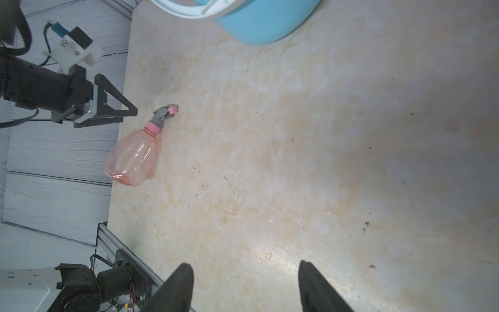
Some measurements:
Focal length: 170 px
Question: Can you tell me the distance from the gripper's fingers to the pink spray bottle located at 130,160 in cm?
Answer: about 37.2 cm

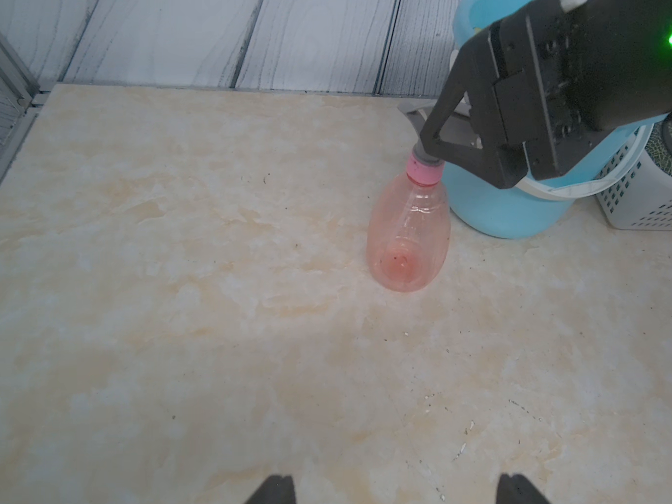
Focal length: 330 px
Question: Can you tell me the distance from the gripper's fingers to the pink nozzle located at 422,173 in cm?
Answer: about 20.6 cm

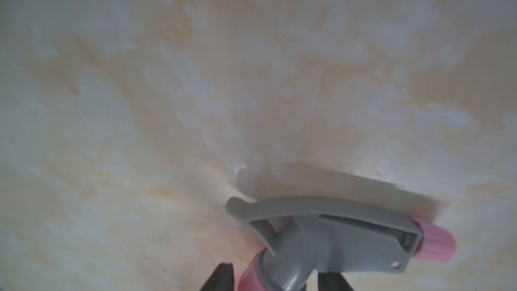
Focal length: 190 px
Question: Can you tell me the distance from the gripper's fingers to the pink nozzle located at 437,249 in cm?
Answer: about 7.1 cm

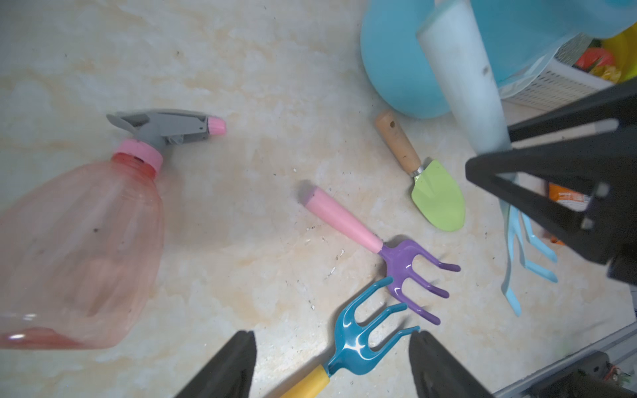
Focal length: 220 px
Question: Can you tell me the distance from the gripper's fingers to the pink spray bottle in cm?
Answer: about 15.7 cm

